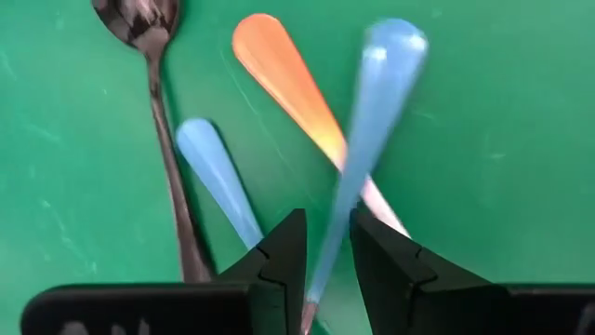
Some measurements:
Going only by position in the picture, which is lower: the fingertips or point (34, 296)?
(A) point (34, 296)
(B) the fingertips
A
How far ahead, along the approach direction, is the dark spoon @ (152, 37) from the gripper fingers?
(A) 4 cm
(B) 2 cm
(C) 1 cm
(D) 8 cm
A
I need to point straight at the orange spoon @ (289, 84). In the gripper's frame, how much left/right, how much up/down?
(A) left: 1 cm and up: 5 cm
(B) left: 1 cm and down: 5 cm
A
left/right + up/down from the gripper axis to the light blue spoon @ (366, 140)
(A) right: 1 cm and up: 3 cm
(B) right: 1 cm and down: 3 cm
A
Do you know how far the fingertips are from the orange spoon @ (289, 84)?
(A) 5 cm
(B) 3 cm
A
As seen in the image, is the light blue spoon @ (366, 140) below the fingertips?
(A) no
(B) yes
A
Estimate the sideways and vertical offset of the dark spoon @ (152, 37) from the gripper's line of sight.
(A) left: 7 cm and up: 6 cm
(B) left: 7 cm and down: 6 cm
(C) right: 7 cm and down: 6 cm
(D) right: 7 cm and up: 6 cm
A
